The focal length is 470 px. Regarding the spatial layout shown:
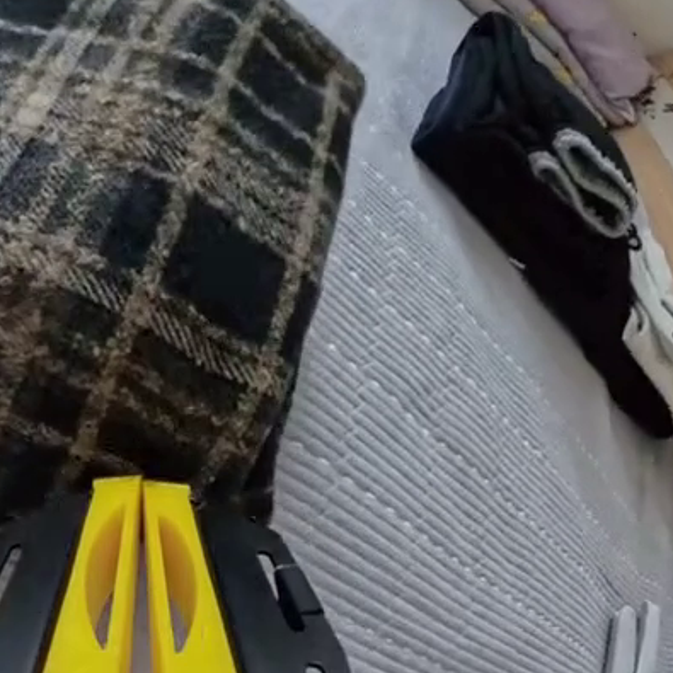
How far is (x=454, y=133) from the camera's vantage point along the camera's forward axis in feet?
1.440

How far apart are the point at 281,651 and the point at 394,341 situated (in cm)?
25.4

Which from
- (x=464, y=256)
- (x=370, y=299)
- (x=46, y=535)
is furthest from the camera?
(x=464, y=256)

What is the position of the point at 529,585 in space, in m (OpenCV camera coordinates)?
(0.159, 0.169, 0.329)

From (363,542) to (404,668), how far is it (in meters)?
0.079

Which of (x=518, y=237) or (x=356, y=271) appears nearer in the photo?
(x=356, y=271)

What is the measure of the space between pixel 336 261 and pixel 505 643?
27.7cm

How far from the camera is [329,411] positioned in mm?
253

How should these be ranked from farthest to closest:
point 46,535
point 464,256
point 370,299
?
1. point 464,256
2. point 370,299
3. point 46,535

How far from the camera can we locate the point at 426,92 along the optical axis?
57.0 centimetres

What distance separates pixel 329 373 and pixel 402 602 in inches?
5.17

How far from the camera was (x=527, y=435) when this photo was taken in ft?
1.281

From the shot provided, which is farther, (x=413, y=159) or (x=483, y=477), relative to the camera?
(x=413, y=159)

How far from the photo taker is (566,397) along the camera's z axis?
1.542 feet

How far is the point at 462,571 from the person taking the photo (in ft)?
0.932

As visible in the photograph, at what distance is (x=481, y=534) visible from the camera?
30.8 cm

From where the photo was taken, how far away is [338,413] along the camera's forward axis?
0.843ft

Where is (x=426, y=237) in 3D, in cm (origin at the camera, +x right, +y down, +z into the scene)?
(7.3, -7.9, 39.5)

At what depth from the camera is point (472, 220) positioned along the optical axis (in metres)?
0.474

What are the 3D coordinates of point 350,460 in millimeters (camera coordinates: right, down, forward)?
(9, 64, 251)

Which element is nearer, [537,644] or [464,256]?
[537,644]

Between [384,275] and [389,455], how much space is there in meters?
0.122

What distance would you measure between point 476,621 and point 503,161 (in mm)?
378
